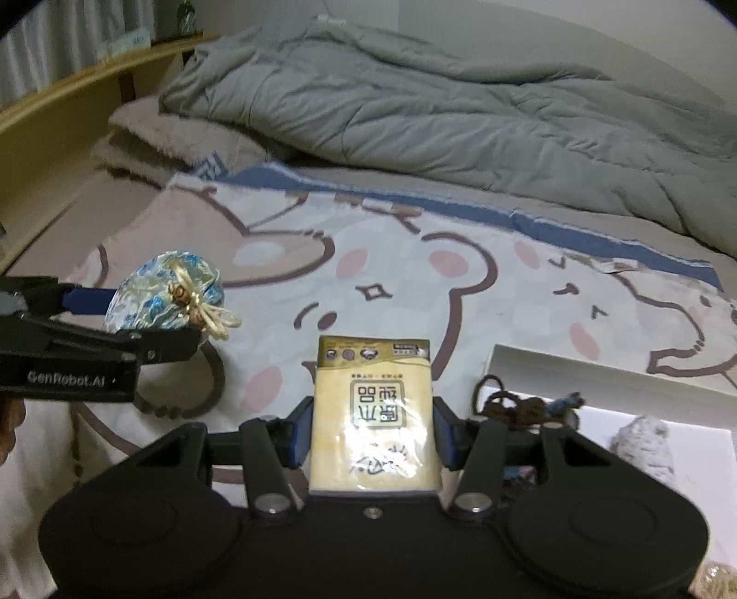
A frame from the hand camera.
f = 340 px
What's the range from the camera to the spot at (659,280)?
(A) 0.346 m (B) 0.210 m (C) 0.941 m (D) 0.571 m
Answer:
(A) 0.346 m
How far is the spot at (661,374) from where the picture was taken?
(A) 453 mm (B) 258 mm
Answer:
(B) 258 mm
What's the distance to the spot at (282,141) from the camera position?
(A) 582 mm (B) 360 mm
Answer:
(A) 582 mm
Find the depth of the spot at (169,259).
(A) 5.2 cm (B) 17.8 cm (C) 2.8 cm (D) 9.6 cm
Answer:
(B) 17.8 cm
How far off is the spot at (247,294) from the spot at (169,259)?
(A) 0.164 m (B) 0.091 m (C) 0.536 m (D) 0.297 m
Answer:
(A) 0.164 m
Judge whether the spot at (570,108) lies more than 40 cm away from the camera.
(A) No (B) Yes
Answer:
(B) Yes
